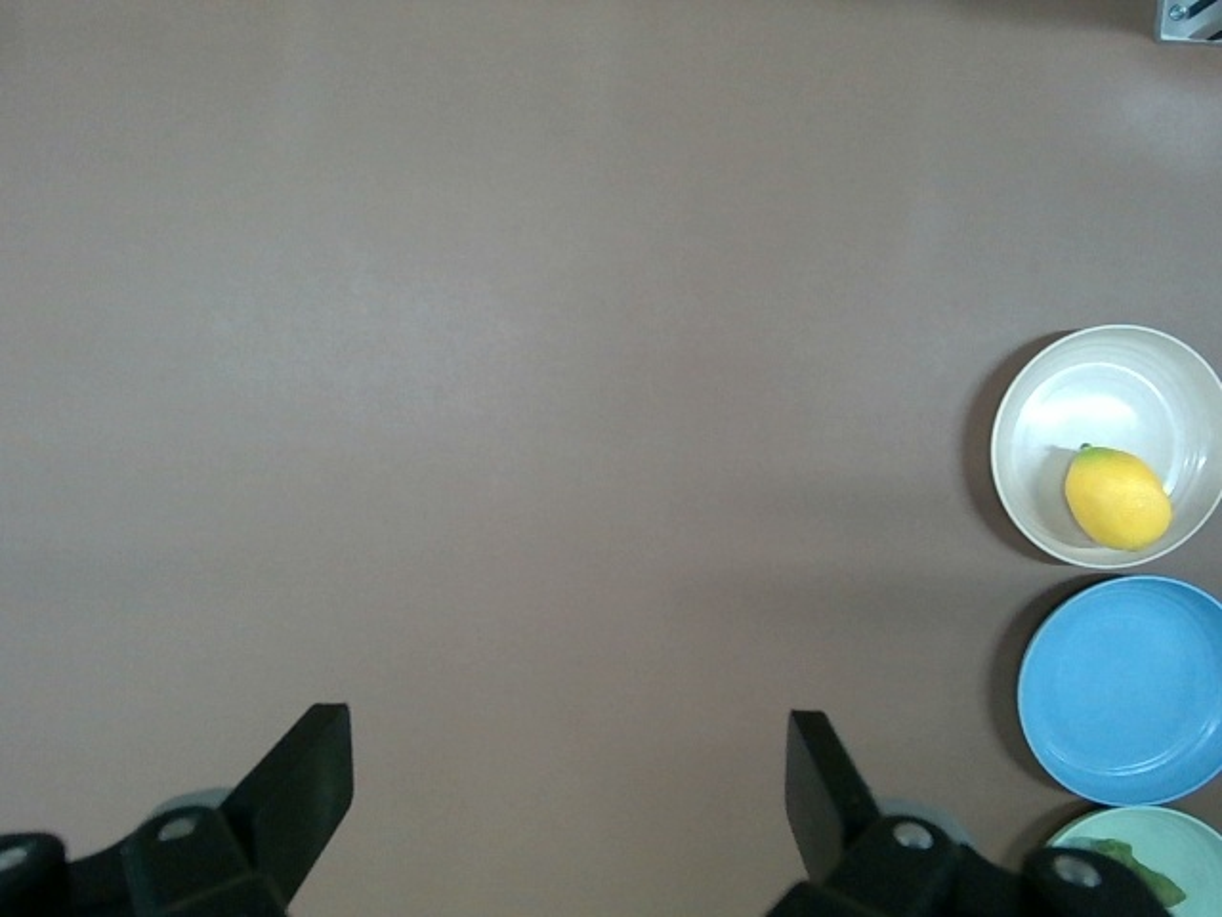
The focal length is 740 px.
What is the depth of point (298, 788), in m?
0.12
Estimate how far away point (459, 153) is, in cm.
60.3
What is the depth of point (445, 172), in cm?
60.5
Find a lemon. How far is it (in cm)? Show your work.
Location: (1117, 497)
Endpoints: (1078, 454), (1154, 542)
Apparent span = √((1154 − 1078)² + (542 − 454)²) = 116 px
True span ≈ 8.5 cm
Distance = focal length × true span / apparent span = 740 × 8.5 / 116 = 54.2 cm
